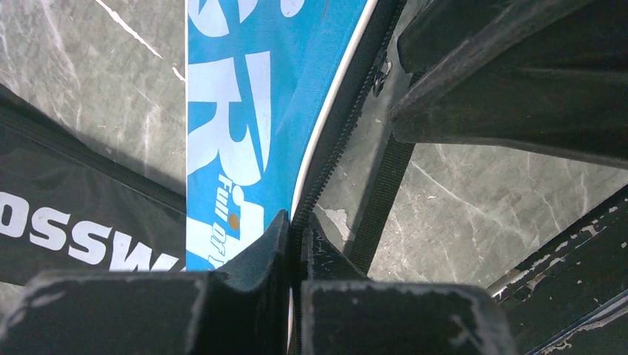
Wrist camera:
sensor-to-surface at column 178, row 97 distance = 27.0 centimetres.
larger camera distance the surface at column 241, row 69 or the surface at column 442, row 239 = The surface at column 442, row 239.
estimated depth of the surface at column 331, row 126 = 10.8 centimetres.
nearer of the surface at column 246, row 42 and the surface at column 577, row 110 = The surface at column 577, row 110.
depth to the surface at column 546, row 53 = 6.3 centimetres.
